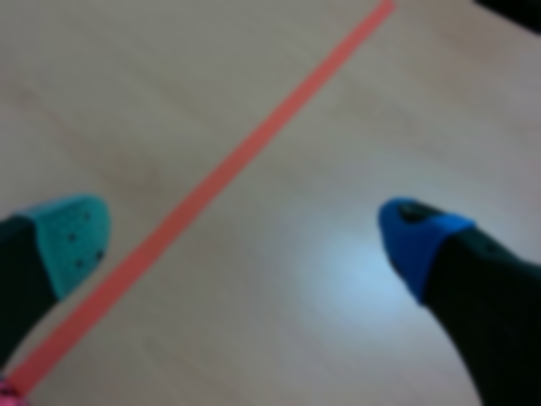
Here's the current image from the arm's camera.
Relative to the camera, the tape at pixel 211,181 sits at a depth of 32.6 cm.
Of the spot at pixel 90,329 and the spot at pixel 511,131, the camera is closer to the spot at pixel 90,329.
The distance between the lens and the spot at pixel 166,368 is 25.8 cm.
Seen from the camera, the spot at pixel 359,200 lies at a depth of 33.3 cm.
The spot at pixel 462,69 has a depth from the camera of 42.3 cm.
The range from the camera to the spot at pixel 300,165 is 34.3 cm.
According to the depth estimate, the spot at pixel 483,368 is 7.3 cm from the camera.
